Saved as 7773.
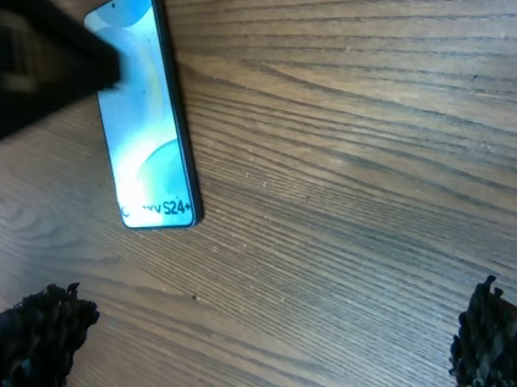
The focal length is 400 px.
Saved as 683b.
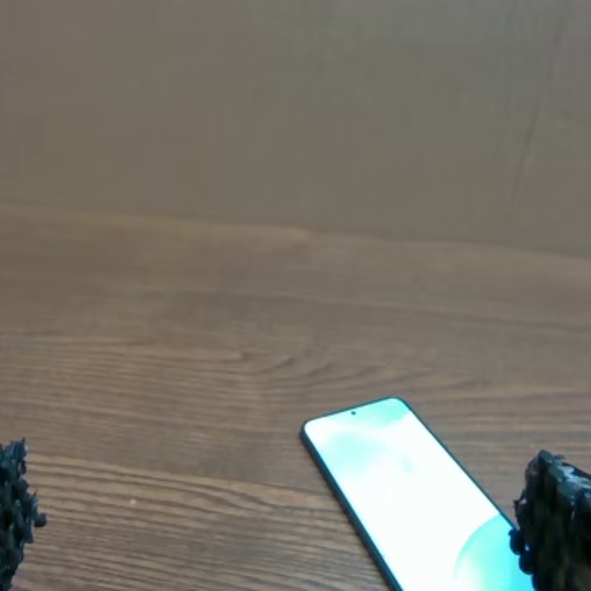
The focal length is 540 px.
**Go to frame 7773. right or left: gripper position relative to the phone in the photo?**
right

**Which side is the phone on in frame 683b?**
right

